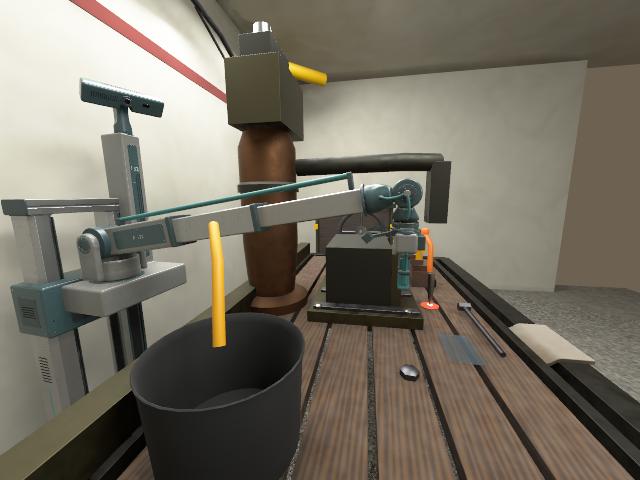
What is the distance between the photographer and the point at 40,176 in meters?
1.043

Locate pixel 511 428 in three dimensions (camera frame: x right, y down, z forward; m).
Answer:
(0.400, 0.394, 0.543)

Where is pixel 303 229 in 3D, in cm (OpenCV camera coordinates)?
(-25.7, -16.3, 405.0)

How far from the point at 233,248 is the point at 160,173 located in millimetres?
1069

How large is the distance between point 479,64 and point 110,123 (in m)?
4.041

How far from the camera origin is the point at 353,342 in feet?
2.845

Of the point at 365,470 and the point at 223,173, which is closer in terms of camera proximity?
the point at 365,470

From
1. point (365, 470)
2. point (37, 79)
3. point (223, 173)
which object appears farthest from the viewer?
point (223, 173)

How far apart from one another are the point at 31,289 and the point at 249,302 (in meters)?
0.666

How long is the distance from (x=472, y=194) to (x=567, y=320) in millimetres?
1762

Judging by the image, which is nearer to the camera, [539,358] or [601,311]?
[539,358]

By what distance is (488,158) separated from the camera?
3.447 meters

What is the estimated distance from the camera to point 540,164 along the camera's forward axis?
3.355 m

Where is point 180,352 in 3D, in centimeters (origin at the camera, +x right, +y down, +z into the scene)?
(-30.2, 24.4, 56.4)

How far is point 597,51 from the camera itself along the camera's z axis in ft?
9.984

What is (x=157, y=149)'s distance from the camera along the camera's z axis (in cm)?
162.0

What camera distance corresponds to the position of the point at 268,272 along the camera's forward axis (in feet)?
3.527

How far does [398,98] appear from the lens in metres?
3.515

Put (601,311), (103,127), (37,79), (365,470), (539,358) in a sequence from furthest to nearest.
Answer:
(601,311) → (103,127) → (37,79) → (539,358) → (365,470)

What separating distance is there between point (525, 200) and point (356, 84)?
108.36 inches

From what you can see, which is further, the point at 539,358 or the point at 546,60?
the point at 546,60

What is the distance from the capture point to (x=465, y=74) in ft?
10.941

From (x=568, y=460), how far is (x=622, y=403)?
0.298m
